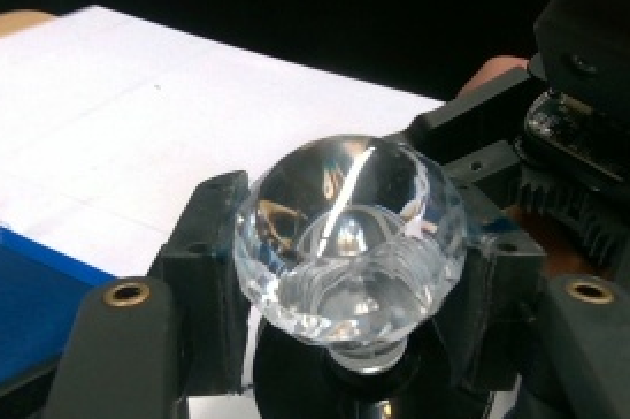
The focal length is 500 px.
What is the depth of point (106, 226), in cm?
26.8
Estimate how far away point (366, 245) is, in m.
0.08
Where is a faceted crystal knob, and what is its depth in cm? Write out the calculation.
Pixel: (350, 231)
Edge pixels: (294, 337), (405, 146)
Apparent size = √((405 − 294)² + (337 − 146)²) = 221 px
True size ≈ 3.9 cm
Depth = focal length × true size ÷ apparent size = 500 × 3.9 ÷ 221 = 8.8 cm
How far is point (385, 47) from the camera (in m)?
0.73
